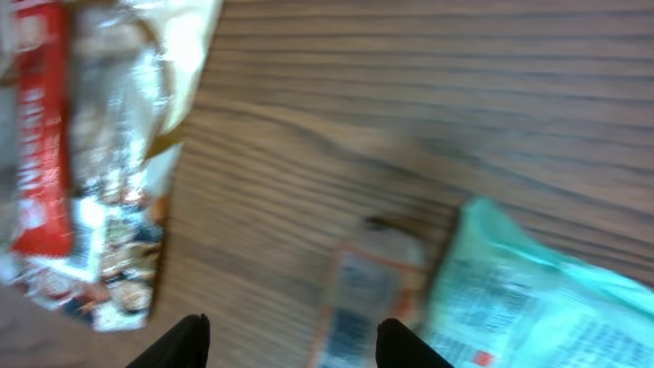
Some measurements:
From the viewpoint of someone facing the lens, which side is the snack packet at <136, 45> on when compared to the teal packet at <542, 323>, left or right?

right

In the camera image, which way should you not move to go from the snack packet at <136, 45> toward the teal packet at <542, 323>, left or right?

left

With y growing downward, would a filter keeping objects whose y is smaller than the y of the teal packet at <542, 323> keep the snack packet at <136, 45>?

yes

